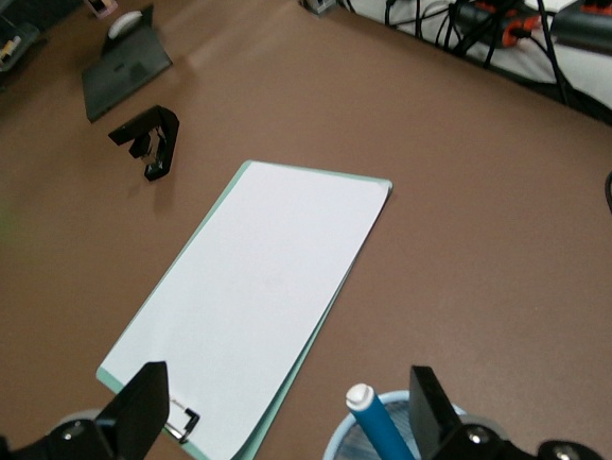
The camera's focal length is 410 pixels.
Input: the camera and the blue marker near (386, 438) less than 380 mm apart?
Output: Yes.
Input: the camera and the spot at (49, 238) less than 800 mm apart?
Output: Yes.
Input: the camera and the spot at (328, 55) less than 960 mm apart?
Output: Yes.
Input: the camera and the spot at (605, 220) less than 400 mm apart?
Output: Yes.
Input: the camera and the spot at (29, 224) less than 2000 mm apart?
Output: Yes.
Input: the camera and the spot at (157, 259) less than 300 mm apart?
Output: No.
